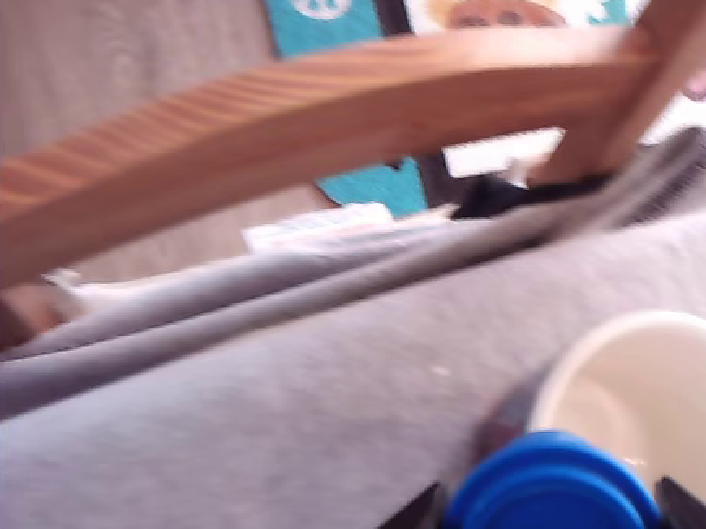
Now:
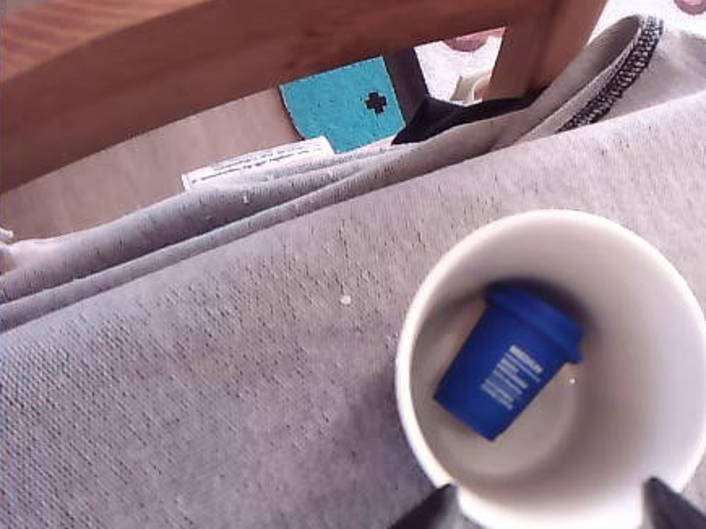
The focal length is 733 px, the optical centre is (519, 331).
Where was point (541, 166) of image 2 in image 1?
[617, 257]
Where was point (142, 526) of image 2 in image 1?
out of view
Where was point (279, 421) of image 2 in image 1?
[372, 481]
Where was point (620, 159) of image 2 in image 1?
[688, 256]
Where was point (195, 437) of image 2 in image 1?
[296, 494]
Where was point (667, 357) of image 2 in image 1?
out of view
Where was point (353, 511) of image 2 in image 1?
out of view
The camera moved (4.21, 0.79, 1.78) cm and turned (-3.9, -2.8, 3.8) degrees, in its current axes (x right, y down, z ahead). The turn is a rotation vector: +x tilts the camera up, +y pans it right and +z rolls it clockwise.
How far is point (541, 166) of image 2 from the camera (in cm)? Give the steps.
Same point in image 1: (617, 257)
Lens distortion: small
Without the rotation = (617, 257) rotated by (3.9, 2.8, -3.8) degrees = (648, 198)
Parallax in x = 648 - 541 = 107 px
Pixels from centre = 648 - 519 = 129 px
Depth = (focal length * move right - pixels from centre * move ahead) / parallax = (733 * 4.21 - 129 * 1.78) / 107 = (3085.93 - 229.62) / 107 = 2856.31 / 107 = 26.7 cm
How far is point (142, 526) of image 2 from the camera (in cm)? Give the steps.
Same point in image 1: out of view, so can't triangulate
Estimated depth ≈ 22.0 cm
